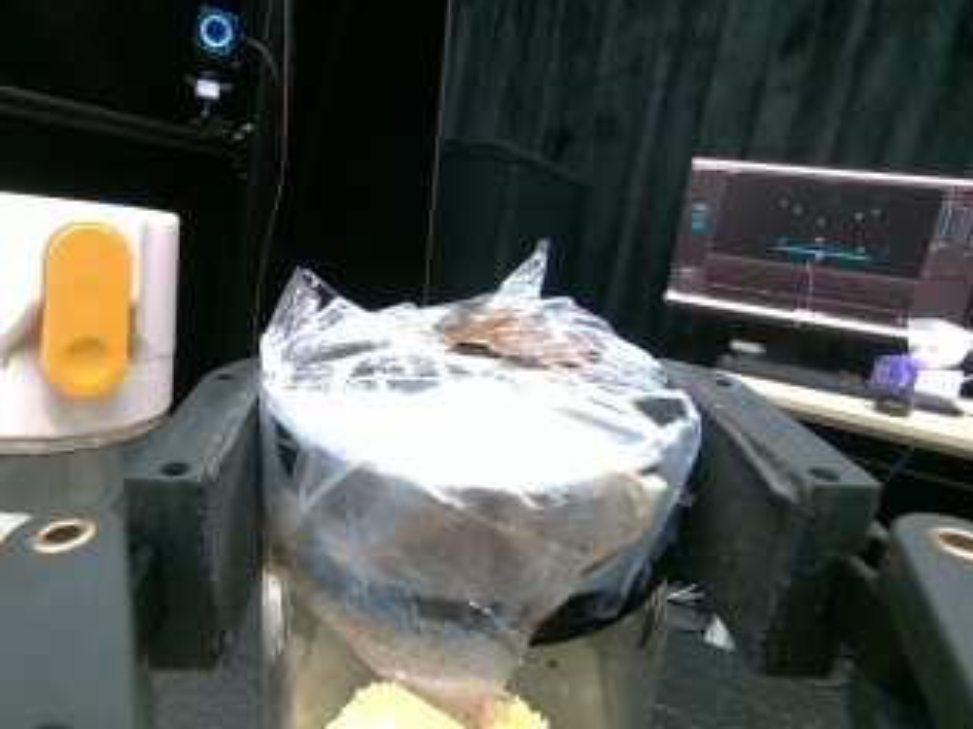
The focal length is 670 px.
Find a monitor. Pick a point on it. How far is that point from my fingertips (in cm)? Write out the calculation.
Where the fingertips would meet: at (459, 409), depth ~ 11.2 cm
Monitor: at (829, 248), depth ~ 148.4 cm
Forward = object depth - fingertip depth = 148.4 - 11.2 = 137.2 cm
Right of the fingertips ~ 93.6 cm
Down from the fingertips ~ -25.7 cm
Straight-line distance = sqrt(forward**2 + right**2 + down**2) = sqrt(137.2**2 + 93.6**2 + (-25.7)**2) = 168.1 cm
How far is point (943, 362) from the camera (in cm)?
138.7
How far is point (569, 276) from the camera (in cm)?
196.8
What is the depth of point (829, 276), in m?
1.487
